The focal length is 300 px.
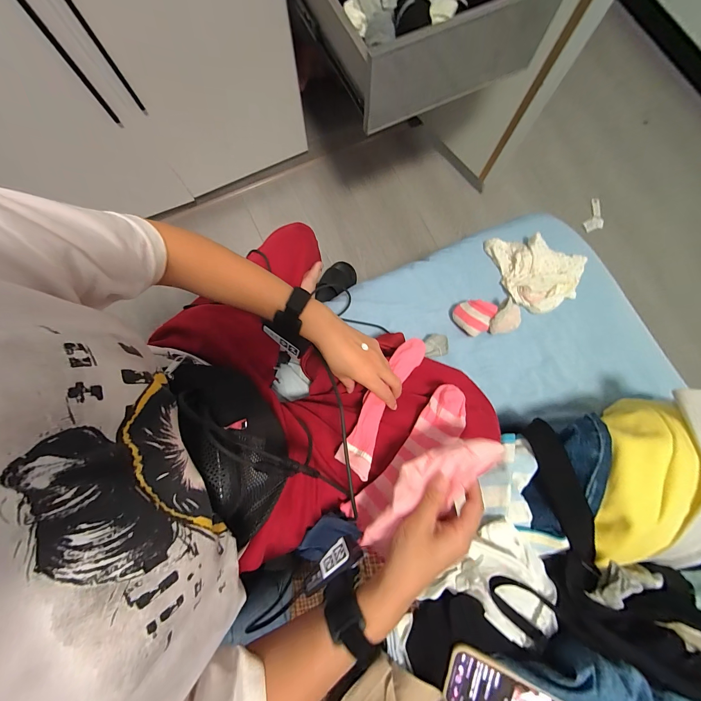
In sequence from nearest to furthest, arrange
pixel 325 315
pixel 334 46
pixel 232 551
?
pixel 232 551
pixel 325 315
pixel 334 46

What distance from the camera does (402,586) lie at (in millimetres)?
288

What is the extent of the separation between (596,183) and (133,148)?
5.848 ft

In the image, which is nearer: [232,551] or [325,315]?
[232,551]

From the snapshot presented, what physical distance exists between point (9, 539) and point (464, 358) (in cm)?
62.2

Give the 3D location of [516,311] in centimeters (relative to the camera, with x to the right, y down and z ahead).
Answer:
(33.1, -7.8, 58.9)

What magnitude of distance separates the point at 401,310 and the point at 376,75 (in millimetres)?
435

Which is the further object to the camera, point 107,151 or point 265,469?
point 107,151

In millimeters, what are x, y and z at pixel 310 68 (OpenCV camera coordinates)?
(-135, -955, 1002)

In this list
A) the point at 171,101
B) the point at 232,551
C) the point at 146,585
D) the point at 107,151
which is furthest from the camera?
the point at 107,151

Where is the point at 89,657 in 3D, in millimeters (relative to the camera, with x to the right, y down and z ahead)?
(-145, 170, 164)

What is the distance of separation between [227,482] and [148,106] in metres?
0.944

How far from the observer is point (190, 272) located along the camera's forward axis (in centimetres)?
34.3

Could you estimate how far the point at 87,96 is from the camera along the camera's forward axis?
0.689m

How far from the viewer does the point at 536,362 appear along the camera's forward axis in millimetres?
600

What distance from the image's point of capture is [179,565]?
0.697 feet

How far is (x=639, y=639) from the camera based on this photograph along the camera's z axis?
1.104 feet

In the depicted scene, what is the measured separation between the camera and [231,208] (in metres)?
1.136

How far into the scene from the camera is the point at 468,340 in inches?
24.09

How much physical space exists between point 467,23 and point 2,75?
954 mm

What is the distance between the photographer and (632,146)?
1258mm

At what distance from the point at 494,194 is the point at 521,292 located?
2.492 ft

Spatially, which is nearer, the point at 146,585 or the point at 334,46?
the point at 146,585
